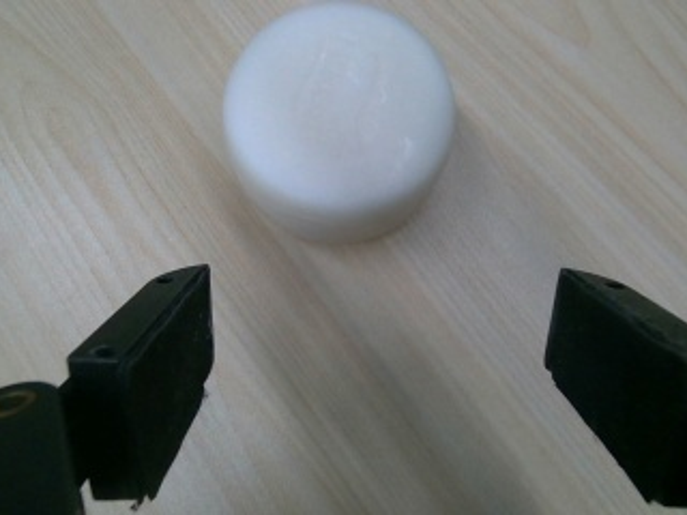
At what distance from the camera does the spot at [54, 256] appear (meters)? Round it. Somewhere near 0.15 meters.
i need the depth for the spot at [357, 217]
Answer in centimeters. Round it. Estimated at 12 centimeters.
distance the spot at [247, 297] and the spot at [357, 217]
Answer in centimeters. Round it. Around 5 centimeters, point to point.
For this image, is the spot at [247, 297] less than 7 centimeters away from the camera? no
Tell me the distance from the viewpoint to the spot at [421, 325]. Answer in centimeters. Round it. Maybe 15 centimeters.
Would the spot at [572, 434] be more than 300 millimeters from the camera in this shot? no
